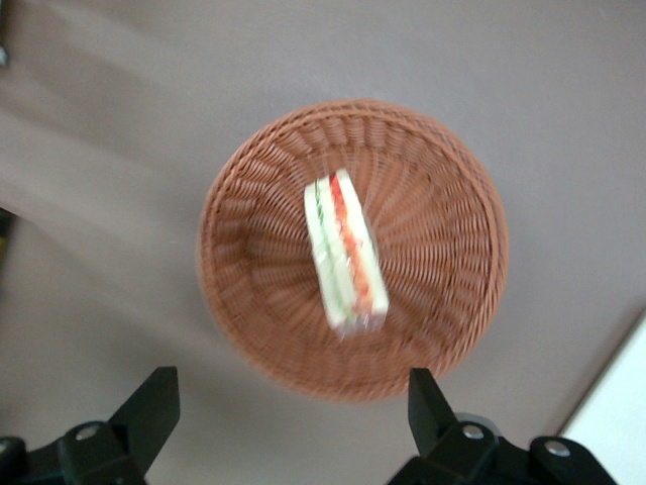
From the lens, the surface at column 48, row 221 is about 434 millimetres away.
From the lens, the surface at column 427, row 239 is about 404 millimetres away.
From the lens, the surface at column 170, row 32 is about 391 millimetres away.
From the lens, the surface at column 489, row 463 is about 94 millimetres away.
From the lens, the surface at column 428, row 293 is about 414 millimetres away.
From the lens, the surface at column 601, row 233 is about 410 millimetres away.
